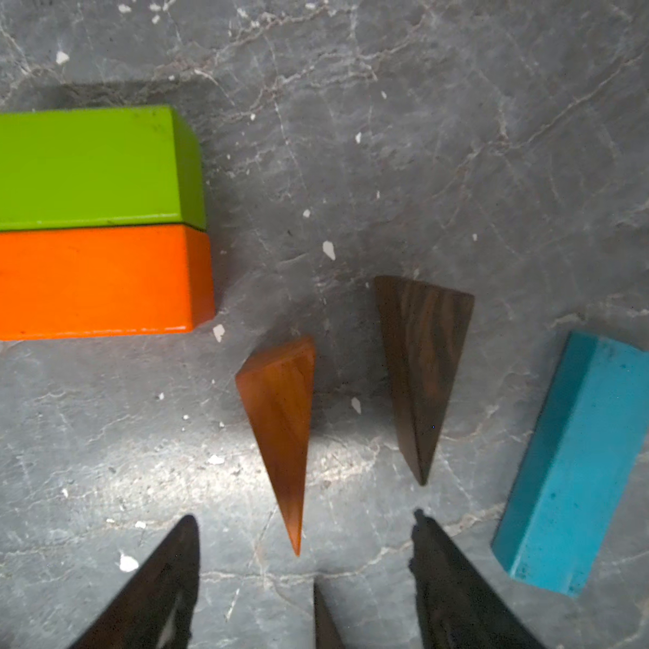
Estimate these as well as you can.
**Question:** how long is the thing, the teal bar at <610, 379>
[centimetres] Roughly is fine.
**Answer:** ~9cm

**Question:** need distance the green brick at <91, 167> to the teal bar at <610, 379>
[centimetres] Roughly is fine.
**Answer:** ~18cm

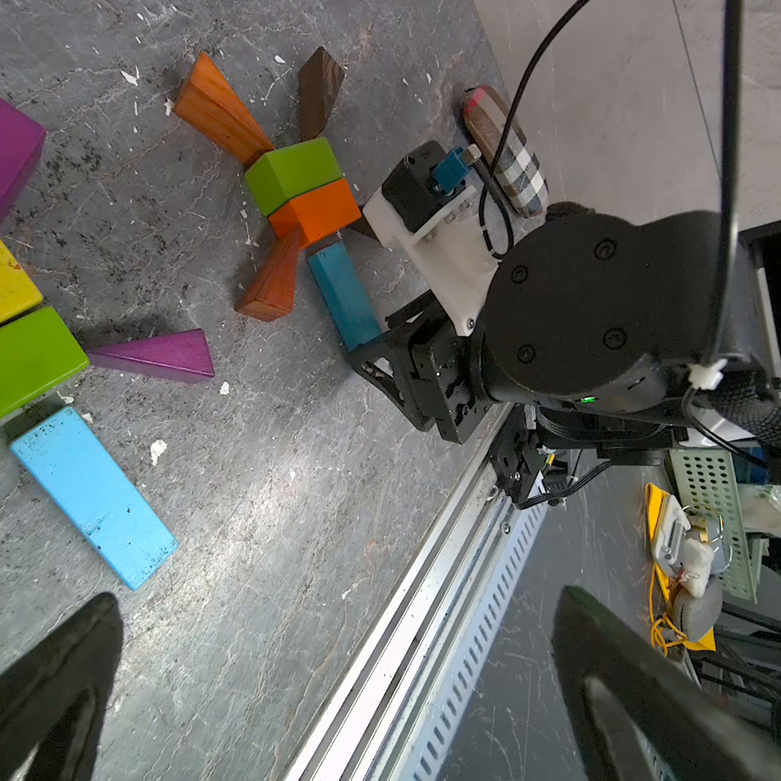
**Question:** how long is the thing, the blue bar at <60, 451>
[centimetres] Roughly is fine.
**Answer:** ~8cm

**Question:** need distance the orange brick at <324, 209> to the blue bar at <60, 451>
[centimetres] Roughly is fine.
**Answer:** ~21cm

